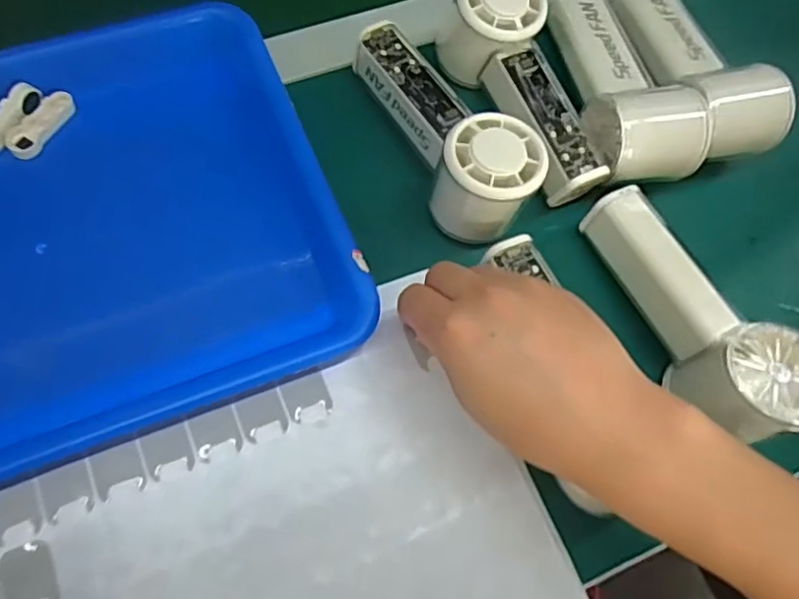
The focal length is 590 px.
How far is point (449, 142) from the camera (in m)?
0.335
